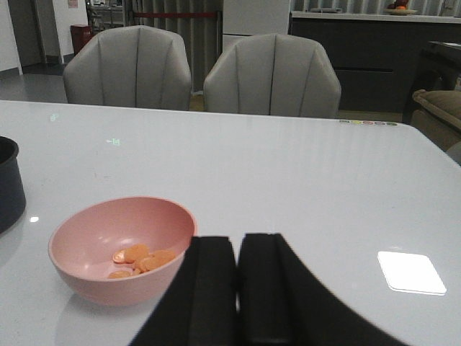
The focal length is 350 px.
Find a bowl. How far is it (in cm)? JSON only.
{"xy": [82, 246], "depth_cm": 36.1}
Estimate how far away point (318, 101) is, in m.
1.22
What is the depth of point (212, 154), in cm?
66.7
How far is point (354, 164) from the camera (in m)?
0.64
